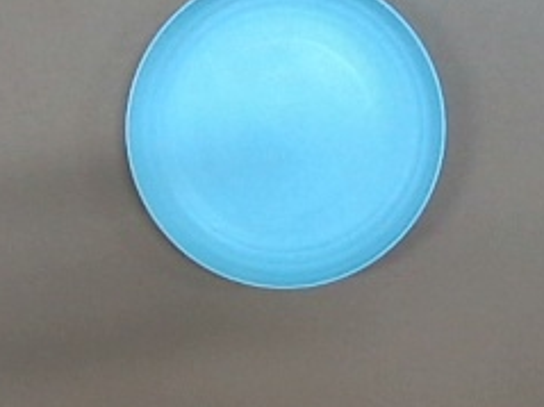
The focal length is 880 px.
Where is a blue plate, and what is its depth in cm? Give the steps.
Pixel: (287, 121)
Endpoints: (173, 241), (398, 16)
Span in pixels = sqrt((398 - 173)^2 + (241 - 16)^2) = 318 px
Actual span: about 19.8 cm
Distance = focal length * actual span / span in pixels = 880 * 19.8 / 318 = 54.8 cm
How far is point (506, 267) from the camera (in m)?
0.58
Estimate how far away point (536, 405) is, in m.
0.60
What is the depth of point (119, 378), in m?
0.63
